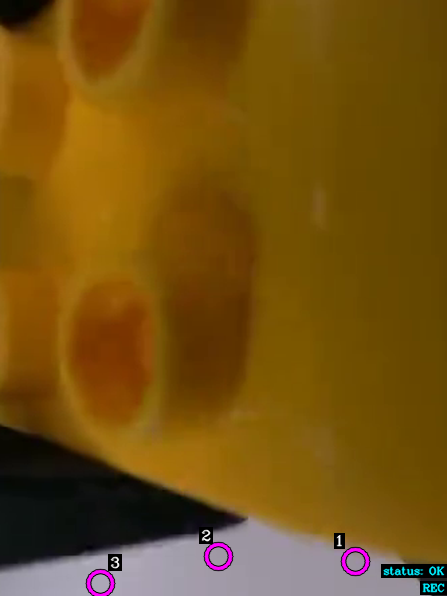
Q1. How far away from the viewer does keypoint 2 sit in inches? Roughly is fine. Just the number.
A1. 5

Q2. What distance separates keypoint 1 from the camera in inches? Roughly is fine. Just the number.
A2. 4

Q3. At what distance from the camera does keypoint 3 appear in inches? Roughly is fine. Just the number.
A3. 7

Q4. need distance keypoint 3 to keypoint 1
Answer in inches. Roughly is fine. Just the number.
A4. 4

